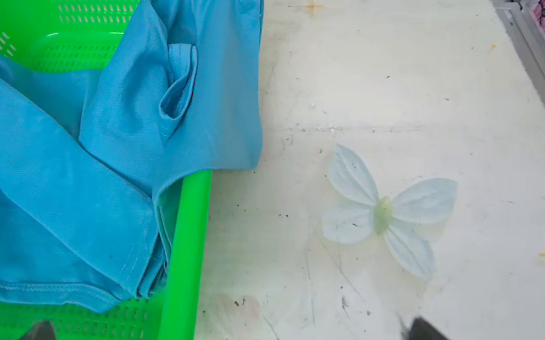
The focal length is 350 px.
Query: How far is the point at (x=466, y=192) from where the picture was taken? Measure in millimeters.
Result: 312 mm.
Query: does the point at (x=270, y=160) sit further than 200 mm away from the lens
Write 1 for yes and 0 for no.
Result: 1
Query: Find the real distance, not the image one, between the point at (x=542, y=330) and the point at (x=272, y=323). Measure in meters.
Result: 0.18 m.
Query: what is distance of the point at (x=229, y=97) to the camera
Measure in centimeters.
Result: 23 cm.
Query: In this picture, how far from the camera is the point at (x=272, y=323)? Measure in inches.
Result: 10 in.
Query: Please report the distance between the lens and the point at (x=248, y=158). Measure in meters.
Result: 0.24 m.
